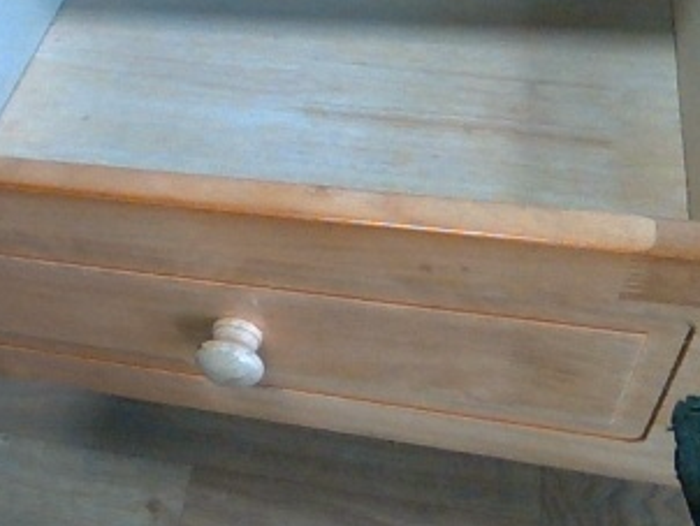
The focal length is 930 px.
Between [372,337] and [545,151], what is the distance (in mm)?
154

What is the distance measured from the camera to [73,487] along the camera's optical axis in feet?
2.186

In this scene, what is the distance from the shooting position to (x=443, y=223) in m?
0.273

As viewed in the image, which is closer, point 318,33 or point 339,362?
point 339,362

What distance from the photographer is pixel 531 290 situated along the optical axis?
0.288 metres

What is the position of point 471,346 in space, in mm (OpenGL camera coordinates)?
(39, -27, -318)

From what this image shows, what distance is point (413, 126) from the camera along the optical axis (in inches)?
17.54

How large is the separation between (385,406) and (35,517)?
397 mm

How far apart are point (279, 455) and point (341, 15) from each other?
33.1cm

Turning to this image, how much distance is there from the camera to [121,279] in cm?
32.2

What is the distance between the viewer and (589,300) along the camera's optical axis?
288 millimetres

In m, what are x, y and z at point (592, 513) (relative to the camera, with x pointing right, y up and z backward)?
(0.156, -0.164, -0.647)

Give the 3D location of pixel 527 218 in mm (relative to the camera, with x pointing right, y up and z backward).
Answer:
(50, 13, -274)

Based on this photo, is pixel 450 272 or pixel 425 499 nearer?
pixel 450 272

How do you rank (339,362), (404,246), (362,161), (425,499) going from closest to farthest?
(404,246), (339,362), (362,161), (425,499)

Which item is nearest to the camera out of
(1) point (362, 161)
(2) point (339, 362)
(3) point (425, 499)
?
(2) point (339, 362)

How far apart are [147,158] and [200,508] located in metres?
0.311

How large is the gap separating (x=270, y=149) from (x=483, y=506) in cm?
32.8

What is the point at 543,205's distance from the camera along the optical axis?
1.360ft

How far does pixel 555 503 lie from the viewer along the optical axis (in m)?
0.651

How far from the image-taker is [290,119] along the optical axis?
453 mm

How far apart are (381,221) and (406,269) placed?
2.2 centimetres
